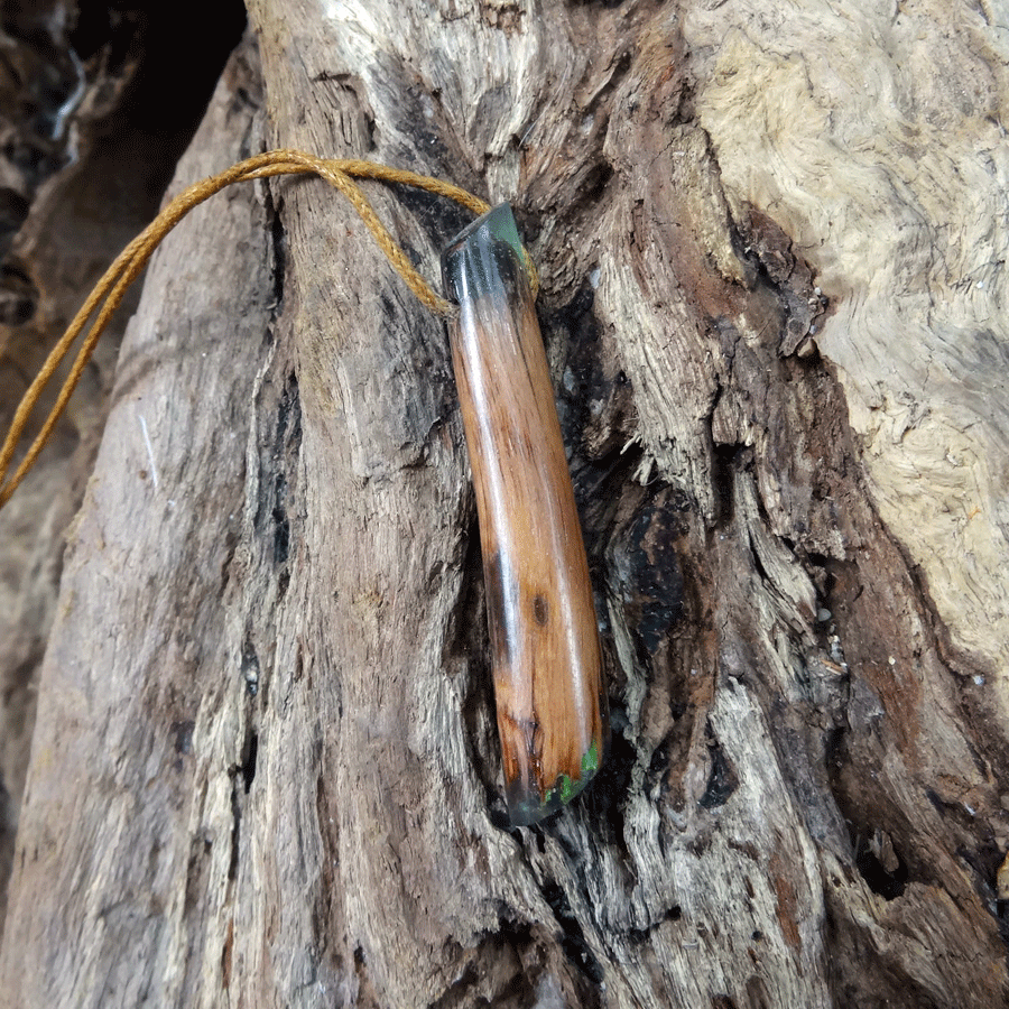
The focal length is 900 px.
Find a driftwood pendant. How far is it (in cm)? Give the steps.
Pixel: (522, 527)
Endpoints: (482, 218), (558, 805)
Span in pixels = √((558 - 482)² + (805 - 218)²) = 592 px
Physical span ≈ 5.7 cm
Depth = focal length × physical span / span in pixels = 900 × 5.7 / 592 = 8.7 cm
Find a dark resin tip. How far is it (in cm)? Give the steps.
Pixel: (483, 256)
Endpoints: (449, 298), (514, 215)
Span in pixels = √((514 - 449)² + (298 - 215)²) = 105 px
Physical span ≈ 1.1 cm
Depth = focal length × physical span / span in pixels = 900 × 1.1 / 105 = 9.4 cm
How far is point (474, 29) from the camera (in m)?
0.104
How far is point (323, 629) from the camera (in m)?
0.096
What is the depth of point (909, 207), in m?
0.081
